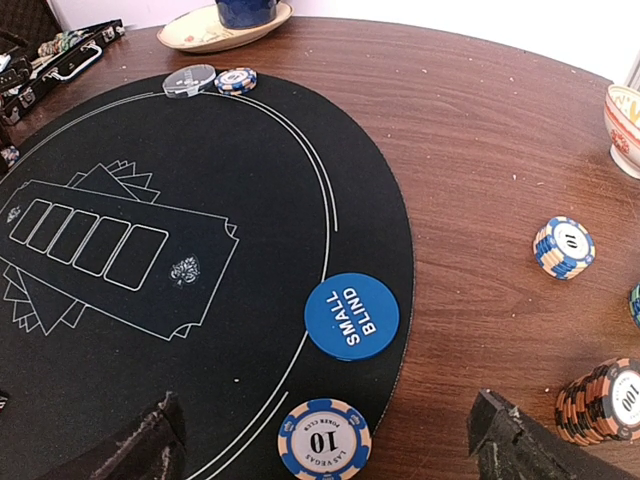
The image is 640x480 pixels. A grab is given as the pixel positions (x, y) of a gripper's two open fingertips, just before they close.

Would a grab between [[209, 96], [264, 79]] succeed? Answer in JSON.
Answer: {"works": true}

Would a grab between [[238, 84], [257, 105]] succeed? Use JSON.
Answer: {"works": false, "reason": "finger_hits_object"}

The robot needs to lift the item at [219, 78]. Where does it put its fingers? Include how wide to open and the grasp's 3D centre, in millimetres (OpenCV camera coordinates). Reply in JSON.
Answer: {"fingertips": [[206, 93], [266, 79]], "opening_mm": 62, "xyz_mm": [-89, -153, 311]}

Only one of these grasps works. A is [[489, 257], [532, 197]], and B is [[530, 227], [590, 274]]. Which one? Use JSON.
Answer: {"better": "B", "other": "misses"}

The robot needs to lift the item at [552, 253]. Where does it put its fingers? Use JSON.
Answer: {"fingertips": [[529, 220], [592, 284]]}

